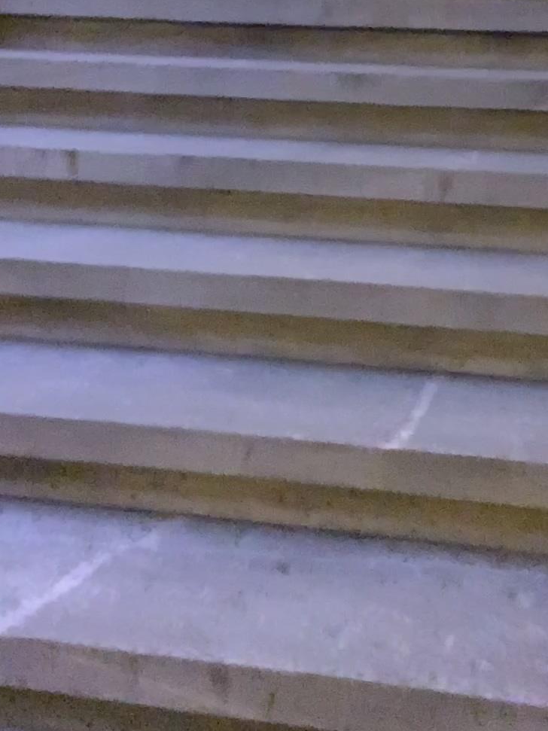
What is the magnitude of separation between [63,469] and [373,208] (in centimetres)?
79

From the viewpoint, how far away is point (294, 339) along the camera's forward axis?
2050 millimetres

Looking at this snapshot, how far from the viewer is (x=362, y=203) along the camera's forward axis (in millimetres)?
2309

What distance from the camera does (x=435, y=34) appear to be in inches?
109

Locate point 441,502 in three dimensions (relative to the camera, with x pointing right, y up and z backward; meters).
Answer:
(0.23, -0.19, -1.70)

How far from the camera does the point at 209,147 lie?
7.70 ft

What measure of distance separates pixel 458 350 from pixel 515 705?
738 millimetres

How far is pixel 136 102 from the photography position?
2702 millimetres

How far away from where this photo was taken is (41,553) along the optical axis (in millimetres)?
1685

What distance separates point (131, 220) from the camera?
2.31m

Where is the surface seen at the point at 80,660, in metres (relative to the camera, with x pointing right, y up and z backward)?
(-0.23, -0.34, -1.50)

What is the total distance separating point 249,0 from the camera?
2.84 meters

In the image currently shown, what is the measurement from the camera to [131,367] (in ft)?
6.47

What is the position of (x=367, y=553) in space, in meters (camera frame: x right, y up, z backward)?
(0.13, -0.26, -1.70)
